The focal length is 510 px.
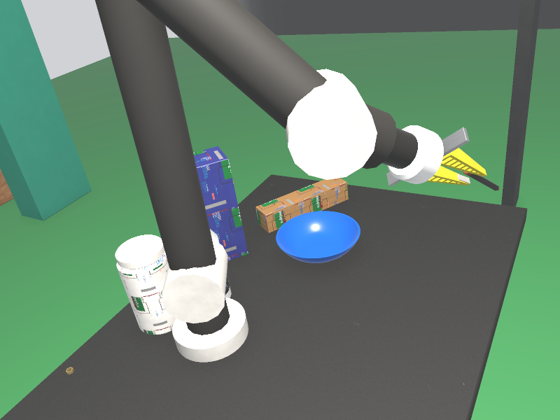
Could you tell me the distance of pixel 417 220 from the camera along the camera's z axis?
993mm

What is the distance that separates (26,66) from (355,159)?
2365 millimetres

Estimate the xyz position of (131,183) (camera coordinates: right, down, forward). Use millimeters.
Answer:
(-828, -151, 2847)

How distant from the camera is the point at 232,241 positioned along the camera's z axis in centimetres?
95.0

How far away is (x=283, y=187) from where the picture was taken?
1.188m

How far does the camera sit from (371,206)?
1.062 metres

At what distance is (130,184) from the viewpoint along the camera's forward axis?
283.4cm

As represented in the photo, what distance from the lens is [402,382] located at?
67.2 cm

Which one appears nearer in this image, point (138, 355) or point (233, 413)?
point (233, 413)

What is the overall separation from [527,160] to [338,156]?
2.250 m

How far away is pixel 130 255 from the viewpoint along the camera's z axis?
757mm

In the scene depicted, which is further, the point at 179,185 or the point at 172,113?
the point at 179,185

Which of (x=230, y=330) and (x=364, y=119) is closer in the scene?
(x=364, y=119)

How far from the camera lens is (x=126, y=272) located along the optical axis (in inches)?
29.62

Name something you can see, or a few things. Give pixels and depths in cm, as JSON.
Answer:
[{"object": "jar", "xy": [145, 281], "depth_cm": 75.6}, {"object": "box", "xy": [220, 200], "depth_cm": 90.3}, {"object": "bowl", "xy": [318, 236], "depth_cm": 98.8}]

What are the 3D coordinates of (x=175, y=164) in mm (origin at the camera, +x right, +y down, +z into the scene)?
(-127, -55, 616)

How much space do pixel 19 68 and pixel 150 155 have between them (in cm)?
214.2

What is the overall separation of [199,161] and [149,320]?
27.9cm
